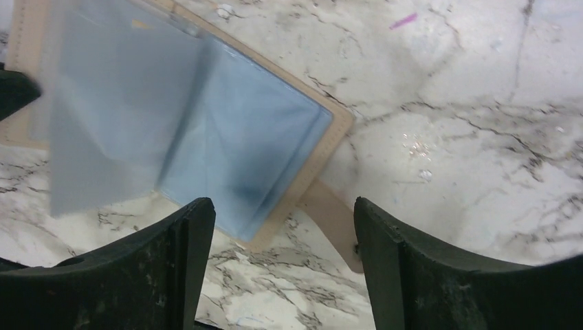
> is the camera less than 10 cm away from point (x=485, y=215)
No.
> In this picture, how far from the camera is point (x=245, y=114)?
Maybe 15.8 cm.
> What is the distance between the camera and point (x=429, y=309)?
I'd say 6.7 cm.
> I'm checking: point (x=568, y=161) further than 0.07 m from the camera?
Yes.
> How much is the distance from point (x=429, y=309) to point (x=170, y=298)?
About 7.8 cm.
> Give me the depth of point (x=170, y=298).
I'd say 9.7 cm.
